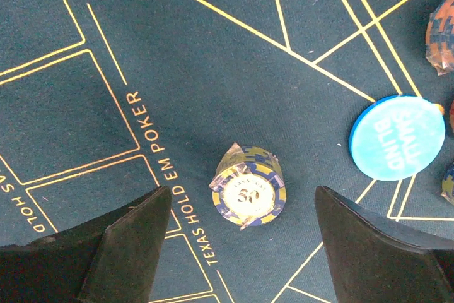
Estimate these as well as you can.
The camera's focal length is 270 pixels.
Where along the depth axis is the blue disc, counting from the camera? Answer: 0.145 m.
will need to grip the blue disc, how wide is it Answer: 0.050 m.
